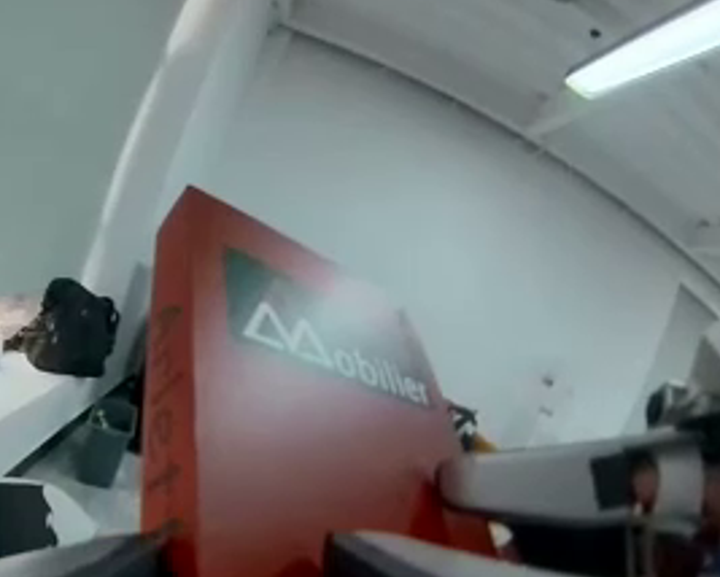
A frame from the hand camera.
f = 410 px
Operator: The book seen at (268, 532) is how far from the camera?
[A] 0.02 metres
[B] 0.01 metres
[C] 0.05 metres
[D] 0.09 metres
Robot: [D]
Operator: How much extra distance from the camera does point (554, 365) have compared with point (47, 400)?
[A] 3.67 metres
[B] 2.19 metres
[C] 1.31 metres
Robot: [B]
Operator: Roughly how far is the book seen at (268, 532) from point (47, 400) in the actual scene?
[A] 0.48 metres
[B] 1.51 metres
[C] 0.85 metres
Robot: [B]
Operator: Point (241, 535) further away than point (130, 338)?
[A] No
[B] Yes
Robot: [A]
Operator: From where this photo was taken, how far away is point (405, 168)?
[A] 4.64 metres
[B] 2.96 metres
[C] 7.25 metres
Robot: [B]
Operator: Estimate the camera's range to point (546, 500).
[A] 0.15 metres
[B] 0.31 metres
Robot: [A]
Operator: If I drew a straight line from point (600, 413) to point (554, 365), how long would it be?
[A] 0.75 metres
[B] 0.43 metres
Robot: [A]
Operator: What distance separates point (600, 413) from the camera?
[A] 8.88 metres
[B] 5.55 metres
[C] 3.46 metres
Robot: [C]
